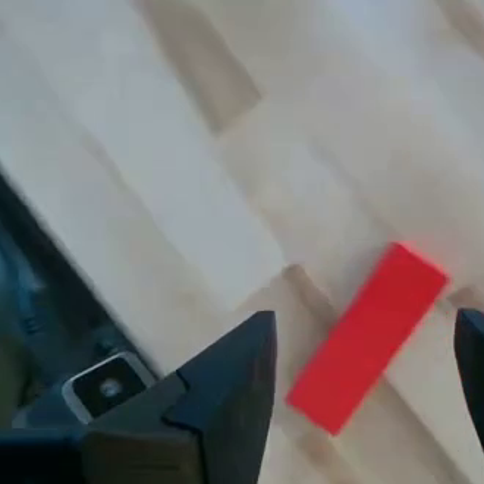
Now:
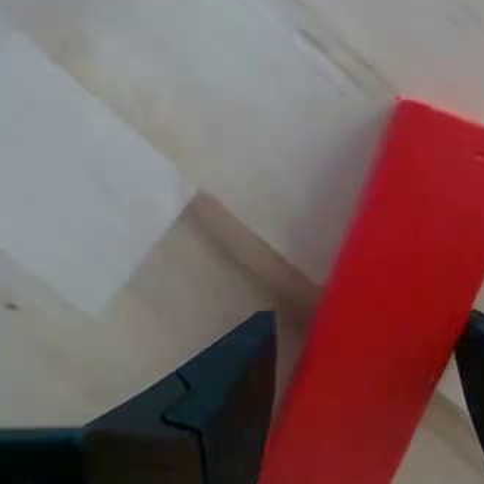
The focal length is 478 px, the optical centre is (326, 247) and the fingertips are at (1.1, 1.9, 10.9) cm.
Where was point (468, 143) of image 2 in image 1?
[417, 268]
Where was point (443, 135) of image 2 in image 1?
[407, 262]
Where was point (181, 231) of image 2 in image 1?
[281, 279]
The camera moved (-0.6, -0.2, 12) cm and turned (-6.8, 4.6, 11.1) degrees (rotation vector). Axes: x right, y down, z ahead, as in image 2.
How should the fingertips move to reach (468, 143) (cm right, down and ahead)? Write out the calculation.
In image 1: (417, 268)
Lens distortion: small
Without the rotation = (417, 268) rotated by (6.8, -4.6, -11.1) degrees = (375, 197)
Parallax in x = 375 - 468 = -93 px
Pixels from centre = 375 - 326 = 49 px
Depth = (focal length * move right - pixels from centre * move ahead) / parallax = (478 * (-0.6) - 49 * 12) / (-93) = (-286.8 - 588) / (-93) = -874.8 / (-93) = 9.4 cm
Right of the camera = (x - centre x) * depth / focal length = (468 - 326) * 9.4 / 478 = 2.8 cm
Down from the camera = (y - centre y) * depth / focal length = (143 - 247) * 9.4 / 478 = -2.0 cm
Offset = (right, down, depth) - fingertips = (2.8, -2.0, 9.4) - (1.1, 1.9, 10.9) = (1.7, -3.9, -1.5) cm
Between the fingers? no
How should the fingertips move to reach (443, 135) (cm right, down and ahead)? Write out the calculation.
In image 1: (407, 262)
Lens distortion: small
Without the rotation = (407, 262) rotated by (6.8, -4.6, -11.1) degrees = (364, 193)
Parallax in x = 364 - 443 = -79 px
Pixels from centre = 364 - 326 = 38 px
Depth = (focal length * move right - pixels from centre * move ahead) / parallax = (478 * (-0.6) - 38 * 12) / (-79) = (-286.8 - 456) / (-79) = -742.8 / (-79) = 9.4 cm
Right of the camera = (x - centre x) * depth / focal length = (443 - 326) * 9.4 / 478 = 2.3 cm
Down from the camera = (y - centre y) * depth / focal length = (135 - 247) * 9.4 / 478 = -2.2 cm
Offset = (right, down, depth) - fingertips = (2.3, -2.2, 9.4) - (1.1, 1.9, 10.9) = (1.2, -4.1, -1.5) cm
Between the fingers? no
